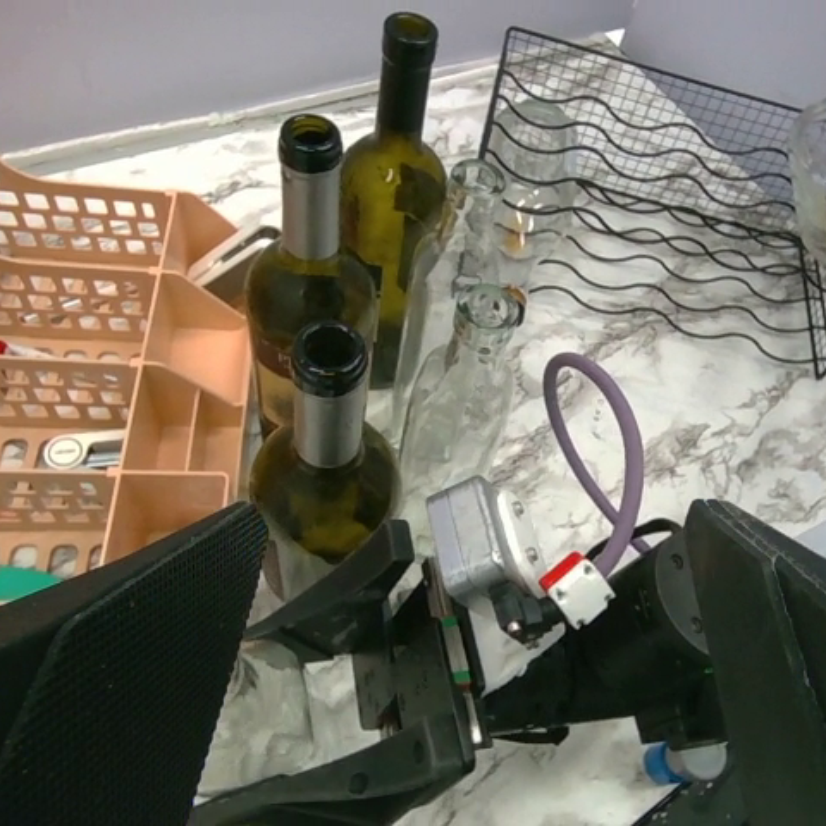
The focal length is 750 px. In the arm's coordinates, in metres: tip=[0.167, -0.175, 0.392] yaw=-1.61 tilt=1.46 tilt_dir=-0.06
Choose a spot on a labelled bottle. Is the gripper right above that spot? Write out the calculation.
Labelled bottle: at (308, 284)
Going straight down, the gripper lands at: (392, 723)
Gap right in the picture ≈ -0.063 m
Gap up in the picture ≈ 0.212 m
Picture right, in the arm's axes = (cos(yaw), sin(yaw)) = (cos(-1.61), sin(-1.61)) = (-0.039, -0.999)
Picture up, in the arm's axes = (-sin(yaw), cos(yaw)) = (0.999, -0.039)
Move = gap right × picture right + gap up × picture up = -0.063 × (-0.039, -0.999) + 0.212 × (0.999, -0.039) = (0.214, 0.055) m
New position = tip + move = (0.167, -0.175) + (0.214, 0.055) = (0.381, -0.120) m
Distance to move = √(0.214² + 0.055²) = 0.221 m
Lined up (within 0.02 m)? 0.221 ≥ 0.02, so no
